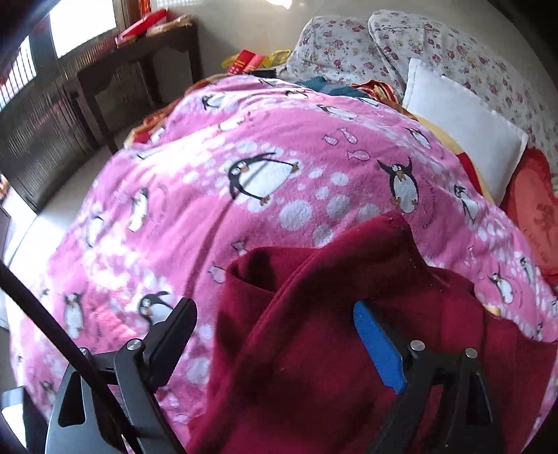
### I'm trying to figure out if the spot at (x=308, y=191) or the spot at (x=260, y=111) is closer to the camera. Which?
The spot at (x=308, y=191).

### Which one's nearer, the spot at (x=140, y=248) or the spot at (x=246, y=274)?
The spot at (x=246, y=274).

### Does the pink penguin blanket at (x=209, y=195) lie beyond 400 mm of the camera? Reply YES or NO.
NO.

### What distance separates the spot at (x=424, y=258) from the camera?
Approx. 153 mm.

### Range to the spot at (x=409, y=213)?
Approx. 157 mm.

